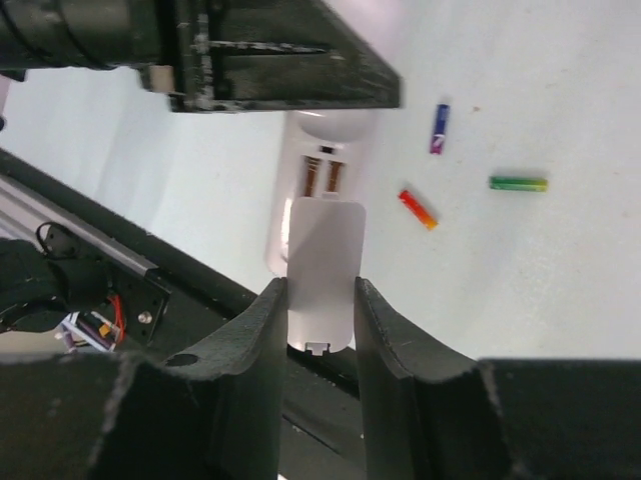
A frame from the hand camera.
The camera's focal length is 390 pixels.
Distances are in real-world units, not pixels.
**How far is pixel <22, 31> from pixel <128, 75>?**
13.5 in

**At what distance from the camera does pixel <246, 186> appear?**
16.3 in

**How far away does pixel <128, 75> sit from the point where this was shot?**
18.1 in

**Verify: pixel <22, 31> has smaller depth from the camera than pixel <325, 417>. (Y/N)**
Y

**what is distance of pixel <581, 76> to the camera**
12.2 in

